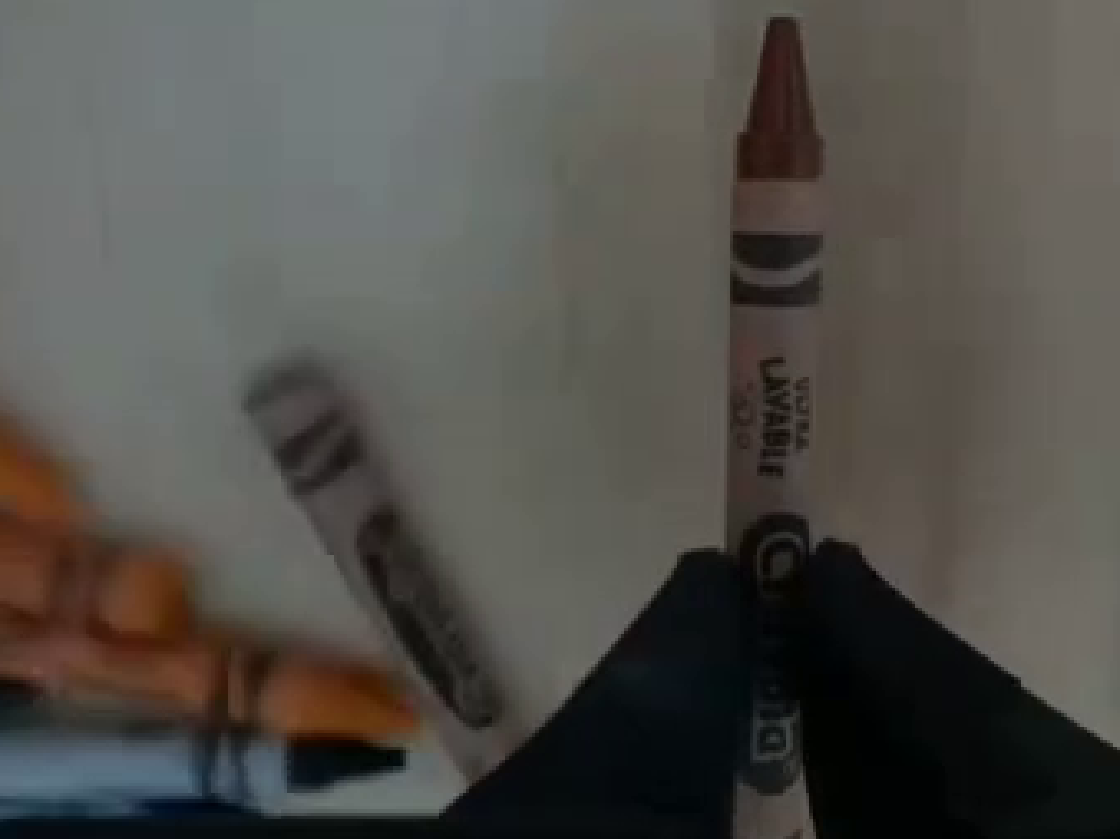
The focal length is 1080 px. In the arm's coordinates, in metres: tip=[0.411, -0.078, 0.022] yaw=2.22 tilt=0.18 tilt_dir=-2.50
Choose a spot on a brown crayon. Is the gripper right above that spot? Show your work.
Brown crayon: at (771, 381)
Spot straight below the gripper: (749, 531)
Offset right in the image ≈ -0.002 m
Offset up in the image ≈ 0.023 m
Image right, in the arm's axes = (cos(yaw), sin(yaw)) = (cos(2.22), sin(2.22)) = (-0.605, 0.797)
Image up, in the arm's axes = (-sin(yaw), cos(yaw)) = (-0.797, -0.605)
Move = offset right * image right + offset up * image up = -0.002 * (-0.605, 0.797) + 0.023 * (-0.797, -0.605) = (-0.017, -0.016) m
Target = tip + move = (0.411, -0.078) + (-0.017, -0.016) = (0.394, -0.094) m
Distance to move = sqrt((-0.017)^2 + (-0.016)^2) = 0.023 m
Lined up (within 0.02 m)? 0.023 >= 0.02, so no
